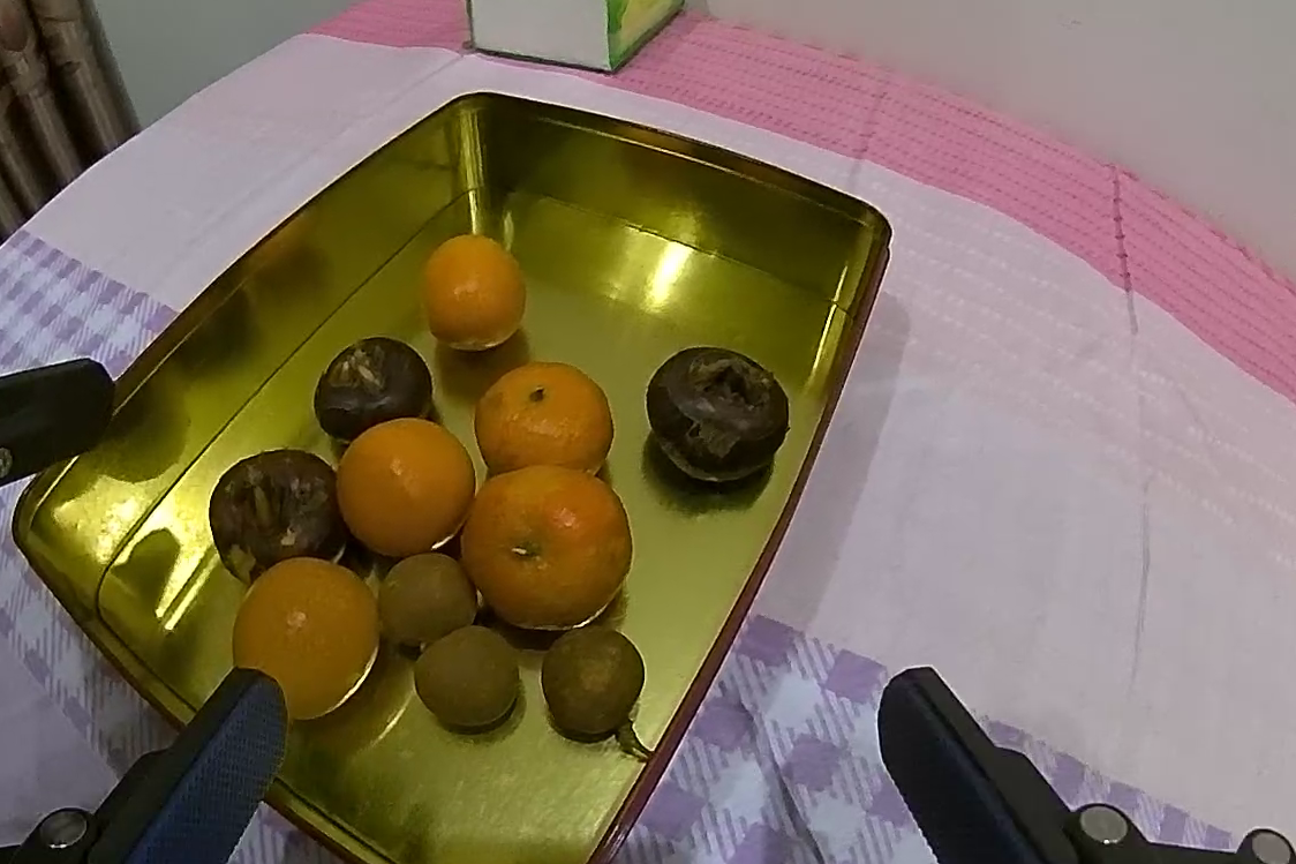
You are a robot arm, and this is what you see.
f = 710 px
- What's the minimum gripper opening that fits around the dark brown fruit at <713, 402>? Tell me briefly.
- The dark brown fruit at <713, 402>: about 40 millimeters.
- Determine whether the orange at <545, 542> is narrower than 30 millimeters.
- no
- which one is more distant the dark brown fruit at <713, 402> or the gold tin
Answer in a sentence.
- I'd go with the gold tin.
